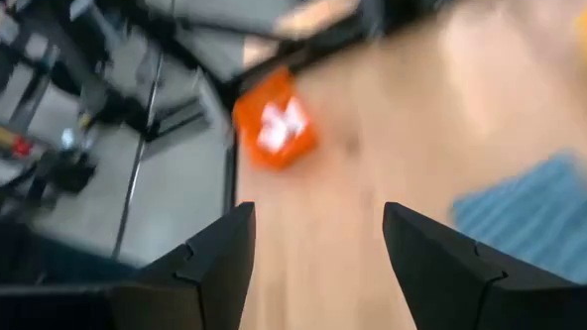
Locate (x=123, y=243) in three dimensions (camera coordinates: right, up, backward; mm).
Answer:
(-1131, -521, -2133)

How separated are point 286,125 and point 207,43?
25.0 centimetres

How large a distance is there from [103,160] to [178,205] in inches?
51.13

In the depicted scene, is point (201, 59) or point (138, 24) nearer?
point (138, 24)

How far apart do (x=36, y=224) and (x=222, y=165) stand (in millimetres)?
3310

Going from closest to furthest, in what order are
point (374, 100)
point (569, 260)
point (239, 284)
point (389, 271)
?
point (239, 284) → point (569, 260) → point (389, 271) → point (374, 100)

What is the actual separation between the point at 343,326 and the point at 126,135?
289.6 cm

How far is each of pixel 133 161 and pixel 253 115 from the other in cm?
229.2

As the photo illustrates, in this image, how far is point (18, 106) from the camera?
10.201 ft

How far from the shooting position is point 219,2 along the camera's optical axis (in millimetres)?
2804

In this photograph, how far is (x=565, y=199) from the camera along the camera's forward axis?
28.9 cm

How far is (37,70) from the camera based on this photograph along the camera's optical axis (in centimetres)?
315.3

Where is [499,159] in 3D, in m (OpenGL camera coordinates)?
(0.234, 0.007, -0.363)

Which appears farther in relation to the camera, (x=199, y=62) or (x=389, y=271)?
(x=199, y=62)

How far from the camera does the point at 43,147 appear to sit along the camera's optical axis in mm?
2827

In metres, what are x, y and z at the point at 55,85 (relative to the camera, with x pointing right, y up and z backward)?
(-2.447, 0.814, -3.258)

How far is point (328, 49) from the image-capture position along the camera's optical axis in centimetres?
56.9

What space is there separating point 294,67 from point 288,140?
176 mm

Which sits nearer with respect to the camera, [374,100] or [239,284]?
[239,284]

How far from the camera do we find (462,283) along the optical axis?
6.5 centimetres

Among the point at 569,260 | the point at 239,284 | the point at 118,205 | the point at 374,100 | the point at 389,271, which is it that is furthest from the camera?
the point at 118,205

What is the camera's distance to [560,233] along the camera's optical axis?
0.898 feet

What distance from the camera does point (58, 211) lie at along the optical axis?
282.8 cm
